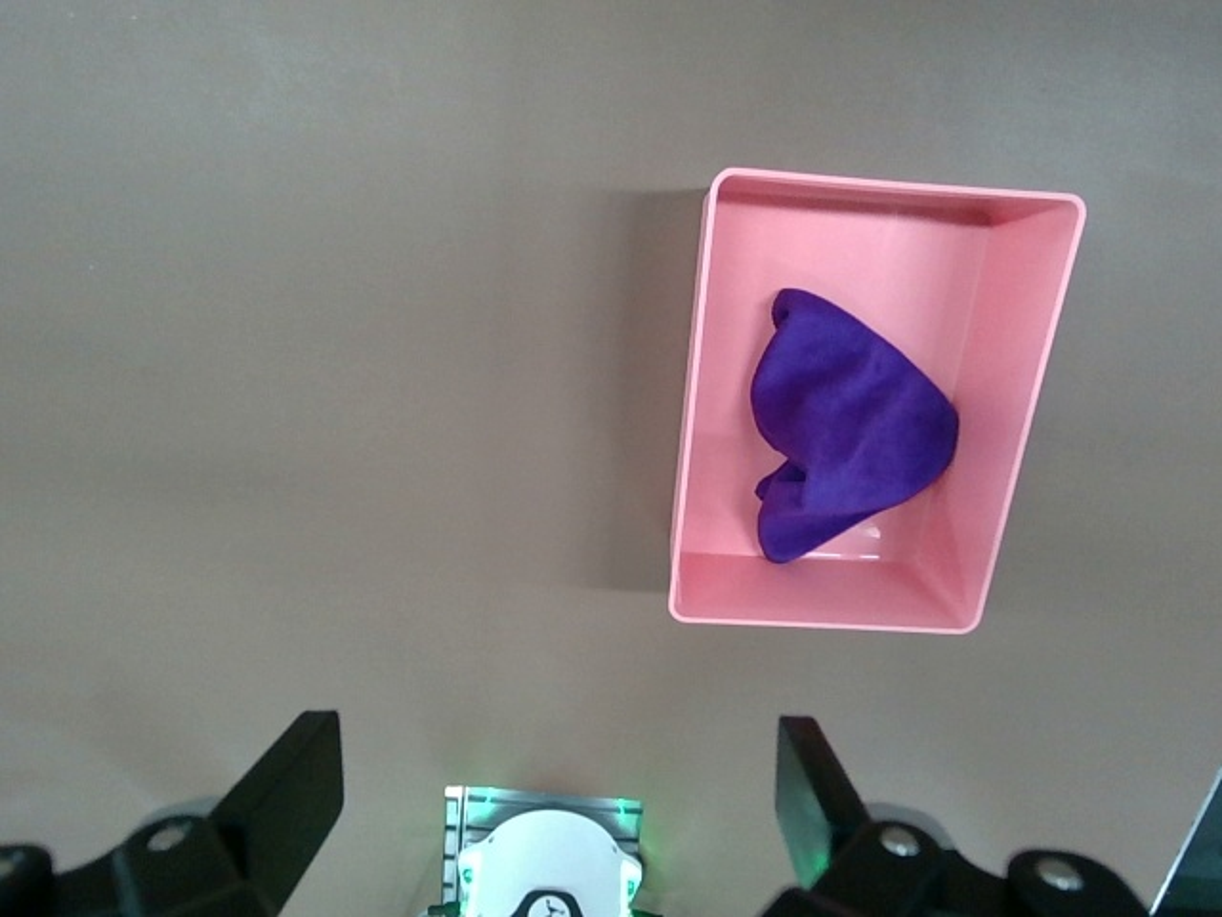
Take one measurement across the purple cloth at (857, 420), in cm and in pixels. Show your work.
Actual size ≈ 15.9 cm
Edges: (758, 426), (956, 415)
Apparent size = √((956 − 758)² + (426 − 415)²) = 198 px
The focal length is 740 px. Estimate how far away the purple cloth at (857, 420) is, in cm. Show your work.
Distance from the camera = focal length × actual size / apparent size = 740 × 15.9 / 198 = 59.4 cm
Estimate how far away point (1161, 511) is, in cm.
64.3
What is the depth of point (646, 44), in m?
0.516
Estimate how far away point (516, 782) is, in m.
0.733
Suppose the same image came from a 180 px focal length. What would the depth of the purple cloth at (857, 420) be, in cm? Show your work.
Distance from the camera = focal length × actual size / apparent size = 180 × 15.9 / 198 = 14.5 cm
